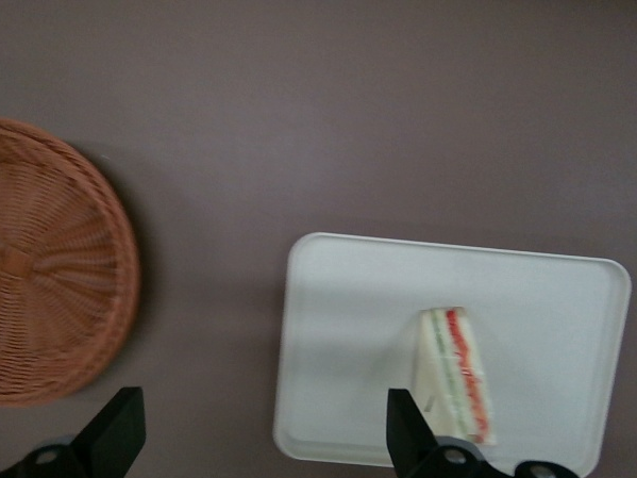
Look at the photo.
### How far must I translate sideways so my jaws align with the basket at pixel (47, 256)? Use inches. Round it. Just the number. Count left as positive.
10

### What's the forward offset of the basket from the fingertips along the tool axis? Use inches. Round it. Just the number.
12

